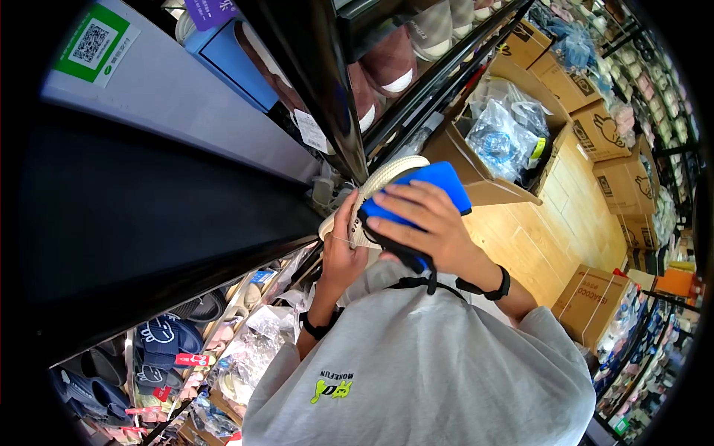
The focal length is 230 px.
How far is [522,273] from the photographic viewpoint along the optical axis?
59.19 inches

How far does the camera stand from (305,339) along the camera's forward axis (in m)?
0.402

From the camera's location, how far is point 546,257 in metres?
1.525

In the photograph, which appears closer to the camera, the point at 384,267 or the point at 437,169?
the point at 437,169

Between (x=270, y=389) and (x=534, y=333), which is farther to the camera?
(x=534, y=333)

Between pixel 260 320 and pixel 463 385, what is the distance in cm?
79.0

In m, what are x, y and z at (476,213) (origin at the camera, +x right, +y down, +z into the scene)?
(0.804, -0.083, 1.500)

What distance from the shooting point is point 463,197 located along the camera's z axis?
30.3 centimetres

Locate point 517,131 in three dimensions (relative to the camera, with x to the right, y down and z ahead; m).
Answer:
(0.613, -0.375, 0.704)

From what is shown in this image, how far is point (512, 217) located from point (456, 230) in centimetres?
162.3

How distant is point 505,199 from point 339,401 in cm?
96.5

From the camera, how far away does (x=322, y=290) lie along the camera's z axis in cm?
38.4

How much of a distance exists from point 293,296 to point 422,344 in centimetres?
59.0

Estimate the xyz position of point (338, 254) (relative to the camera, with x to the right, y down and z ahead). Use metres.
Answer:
(-0.038, 0.044, 0.333)

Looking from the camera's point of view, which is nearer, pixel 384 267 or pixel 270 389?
pixel 270 389

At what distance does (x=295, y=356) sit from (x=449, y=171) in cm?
40.7

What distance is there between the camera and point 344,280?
1.207 feet

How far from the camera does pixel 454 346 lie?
0.884 feet

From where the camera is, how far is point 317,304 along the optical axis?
39.1cm

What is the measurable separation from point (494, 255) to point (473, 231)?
0.911 feet

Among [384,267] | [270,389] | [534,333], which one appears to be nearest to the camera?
[270,389]

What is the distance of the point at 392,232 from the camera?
10.26 inches

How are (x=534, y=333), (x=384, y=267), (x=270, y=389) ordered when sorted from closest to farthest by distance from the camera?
(x=270, y=389)
(x=534, y=333)
(x=384, y=267)
